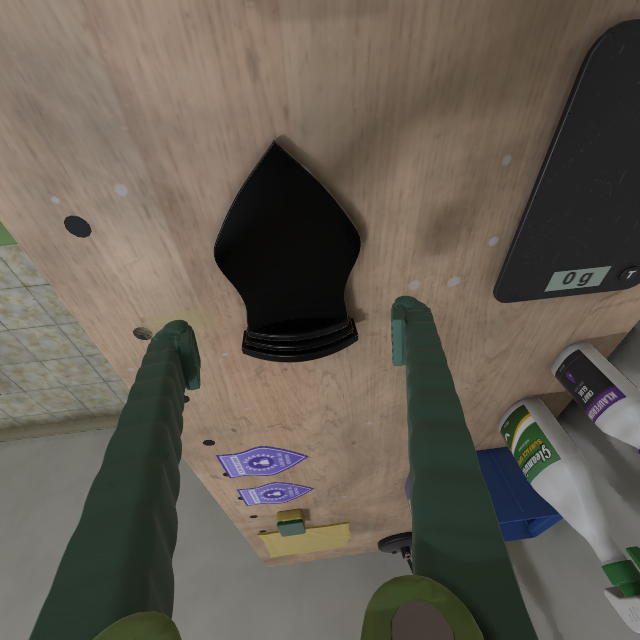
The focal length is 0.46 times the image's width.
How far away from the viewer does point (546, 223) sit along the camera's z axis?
0.273 m

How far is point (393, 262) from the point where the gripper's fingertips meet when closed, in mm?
133

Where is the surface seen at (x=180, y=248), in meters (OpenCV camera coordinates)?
(-0.122, -0.062, 0.271)

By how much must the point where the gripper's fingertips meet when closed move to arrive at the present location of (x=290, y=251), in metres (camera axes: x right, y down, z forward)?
(-0.007, -0.068, 0.031)

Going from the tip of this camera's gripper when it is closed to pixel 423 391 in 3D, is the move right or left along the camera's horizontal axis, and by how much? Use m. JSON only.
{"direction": "right", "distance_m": 0.057}

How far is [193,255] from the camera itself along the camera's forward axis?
0.908ft

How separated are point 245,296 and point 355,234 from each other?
11.3 cm

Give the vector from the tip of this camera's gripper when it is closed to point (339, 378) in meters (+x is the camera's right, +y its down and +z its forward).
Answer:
(0.044, 0.069, 0.184)

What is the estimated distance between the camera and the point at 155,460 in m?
0.096

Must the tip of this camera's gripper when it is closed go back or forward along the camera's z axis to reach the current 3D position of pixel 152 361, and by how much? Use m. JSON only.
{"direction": "back", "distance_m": 0.063}

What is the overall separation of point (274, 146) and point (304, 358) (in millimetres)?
184

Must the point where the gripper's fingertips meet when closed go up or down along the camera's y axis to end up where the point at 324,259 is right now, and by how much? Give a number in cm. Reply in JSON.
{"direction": "up", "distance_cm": 6.3}

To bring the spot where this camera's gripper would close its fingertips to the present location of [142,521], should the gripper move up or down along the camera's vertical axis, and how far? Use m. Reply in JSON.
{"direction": "down", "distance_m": 0.039}

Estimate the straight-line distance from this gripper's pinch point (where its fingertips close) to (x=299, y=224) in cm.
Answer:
8.9

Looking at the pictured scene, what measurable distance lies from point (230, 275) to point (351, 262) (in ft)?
0.351

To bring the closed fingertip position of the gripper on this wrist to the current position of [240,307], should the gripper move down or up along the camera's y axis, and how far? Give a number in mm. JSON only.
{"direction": "up", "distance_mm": 23}

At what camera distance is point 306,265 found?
0.274 m

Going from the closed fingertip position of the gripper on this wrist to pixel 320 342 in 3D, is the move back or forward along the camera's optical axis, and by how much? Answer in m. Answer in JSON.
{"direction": "forward", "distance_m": 0.075}

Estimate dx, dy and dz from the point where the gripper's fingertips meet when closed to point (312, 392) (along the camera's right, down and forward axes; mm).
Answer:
(8, 91, 198)

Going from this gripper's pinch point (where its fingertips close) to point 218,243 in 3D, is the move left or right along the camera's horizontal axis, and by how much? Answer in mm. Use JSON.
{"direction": "left", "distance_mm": 64}
